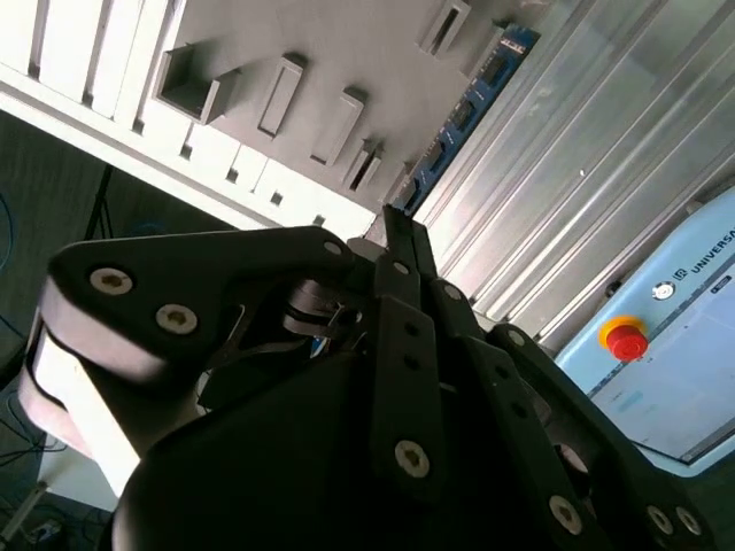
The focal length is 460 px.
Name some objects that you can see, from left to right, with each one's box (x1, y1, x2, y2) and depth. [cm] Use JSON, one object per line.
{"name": "gray rectangular bracket", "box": [154, 45, 240, 125], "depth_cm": 31.2}
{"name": "gray metal board", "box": [177, 0, 548, 212], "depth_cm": 30.7}
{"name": "gray rectangular bracket", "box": [257, 56, 304, 139], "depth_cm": 31.6}
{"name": "gray rectangular bracket", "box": [310, 88, 364, 166], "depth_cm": 32.0}
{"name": "gray rectangular bracket", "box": [343, 140, 382, 192], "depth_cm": 33.7}
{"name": "gray rectangular bracket", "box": [417, 0, 471, 56], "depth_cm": 28.0}
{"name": "gray metal board", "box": [417, 0, 735, 349], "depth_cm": 32.7}
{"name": "gray rectangular bracket", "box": [462, 25, 504, 79], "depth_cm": 28.8}

